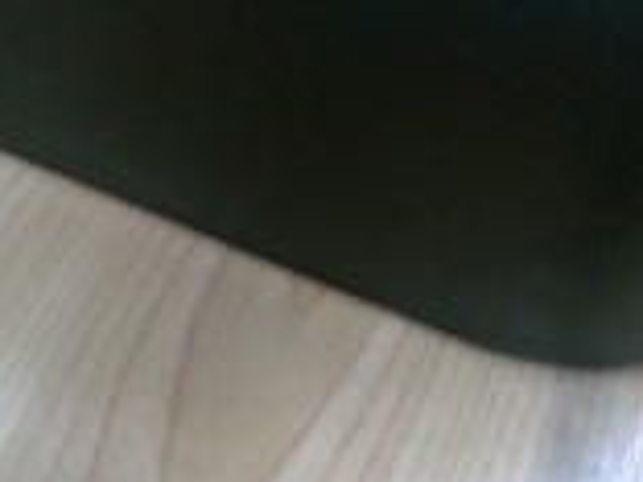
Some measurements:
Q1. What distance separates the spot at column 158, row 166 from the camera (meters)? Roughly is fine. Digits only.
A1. 0.12

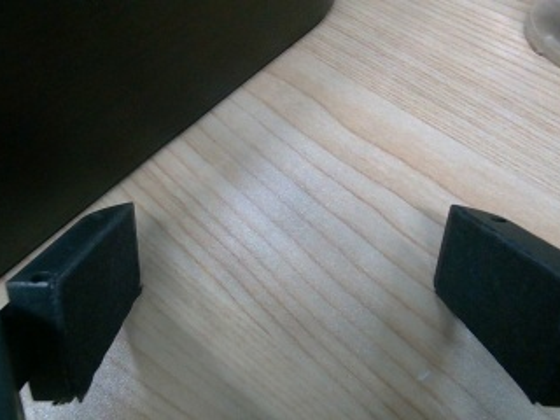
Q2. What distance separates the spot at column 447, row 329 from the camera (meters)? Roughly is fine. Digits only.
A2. 0.10

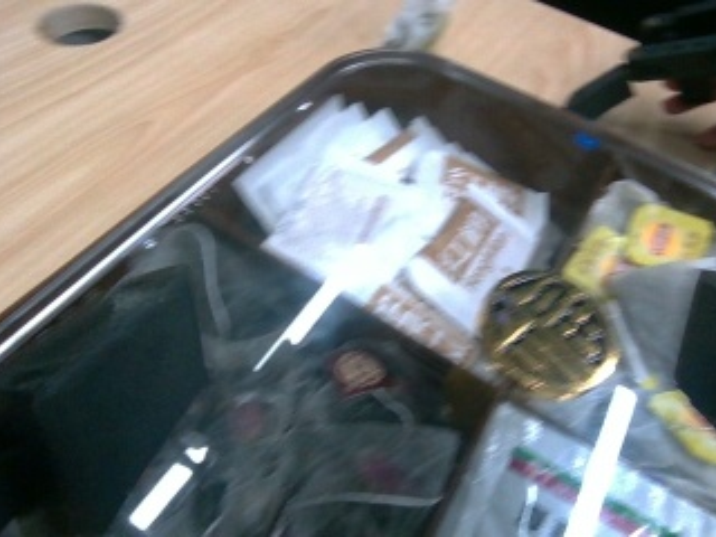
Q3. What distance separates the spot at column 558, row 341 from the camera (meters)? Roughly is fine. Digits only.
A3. 0.11

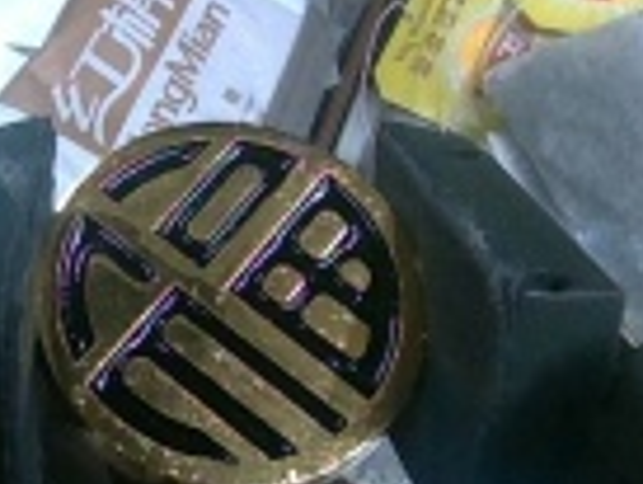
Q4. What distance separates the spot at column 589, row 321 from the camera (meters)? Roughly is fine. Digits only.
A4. 0.08

